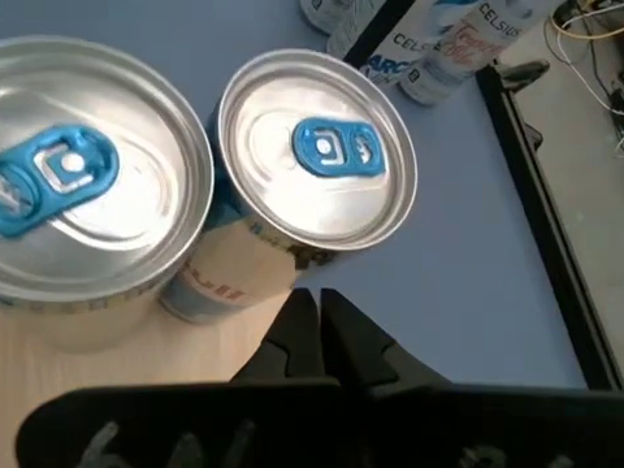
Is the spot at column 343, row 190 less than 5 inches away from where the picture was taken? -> yes
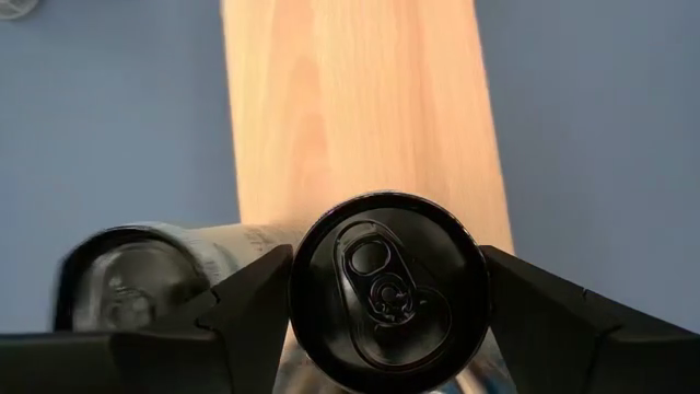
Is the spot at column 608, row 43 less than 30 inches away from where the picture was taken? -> yes
